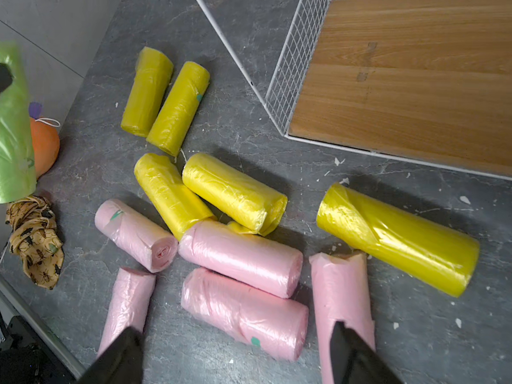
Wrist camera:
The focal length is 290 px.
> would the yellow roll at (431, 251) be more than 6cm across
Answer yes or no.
no
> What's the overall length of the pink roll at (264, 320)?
13.8cm
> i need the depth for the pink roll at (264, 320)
28.7cm
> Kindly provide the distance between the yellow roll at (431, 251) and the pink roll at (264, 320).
16.2cm
